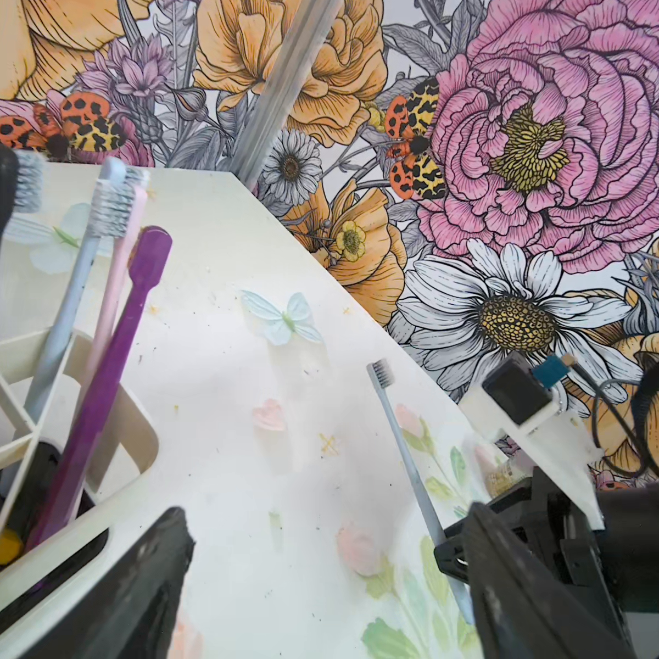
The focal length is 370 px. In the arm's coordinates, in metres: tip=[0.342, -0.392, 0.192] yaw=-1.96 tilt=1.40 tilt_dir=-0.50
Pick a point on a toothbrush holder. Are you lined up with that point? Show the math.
Toothbrush holder: pixel (133, 412)
Where the gripper would land if lowered straight down: below the image
Gap right in the image ≈ -0.055 m
Gap up in the image ≈ 0.064 m
Image right, in the arm's axes = (cos(yaw), sin(yaw)) = (cos(-1.96), sin(-1.96)) = (-0.379, -0.925)
Image up, in the arm's axes = (-sin(yaw), cos(yaw)) = (0.925, -0.379)
Move = gap right × image right + gap up × image up = -0.055 × (-0.379, -0.925) + 0.064 × (0.925, -0.379) = (0.080, 0.027) m
Target = tip + move = (0.342, -0.392) + (0.080, 0.027) = (0.422, -0.365) m
Distance to move = √(0.080² + 0.027²) = 0.084 m
Lined up (within 0.02 m)? 0.084 ≥ 0.02, so no
